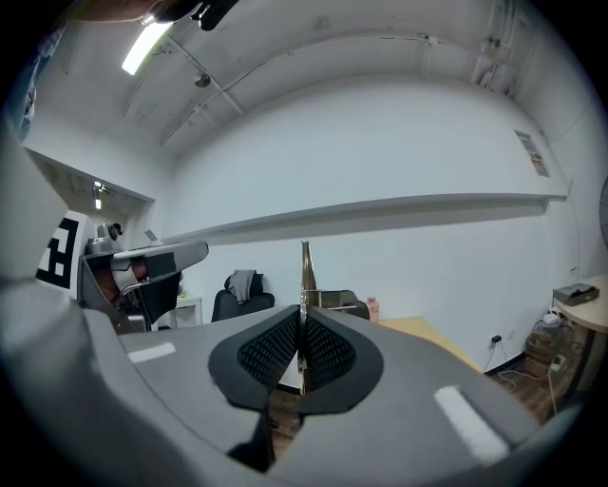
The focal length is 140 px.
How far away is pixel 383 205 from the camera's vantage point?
2.874 ft

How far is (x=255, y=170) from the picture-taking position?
3.832 ft

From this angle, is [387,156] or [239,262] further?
[239,262]

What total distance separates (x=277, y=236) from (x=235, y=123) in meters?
1.75

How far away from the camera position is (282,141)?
1.13 m

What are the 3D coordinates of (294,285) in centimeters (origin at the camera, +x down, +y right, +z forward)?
(34.1, -7.2, 104.8)

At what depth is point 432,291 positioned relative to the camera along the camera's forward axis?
2.404 feet

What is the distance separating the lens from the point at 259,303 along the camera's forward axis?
0.95 metres

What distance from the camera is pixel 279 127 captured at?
1186 millimetres

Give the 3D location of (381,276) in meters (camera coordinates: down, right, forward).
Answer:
(0.237, 0.505, 0.867)

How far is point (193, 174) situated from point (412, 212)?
254.1 cm

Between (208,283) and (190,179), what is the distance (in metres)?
1.47

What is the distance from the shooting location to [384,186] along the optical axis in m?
0.79

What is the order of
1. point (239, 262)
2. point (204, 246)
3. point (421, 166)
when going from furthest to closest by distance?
point (239, 262)
point (421, 166)
point (204, 246)

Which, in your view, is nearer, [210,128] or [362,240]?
[362,240]

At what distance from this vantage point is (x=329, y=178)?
915 mm

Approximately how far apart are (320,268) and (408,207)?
756 mm

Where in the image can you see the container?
(334,301)
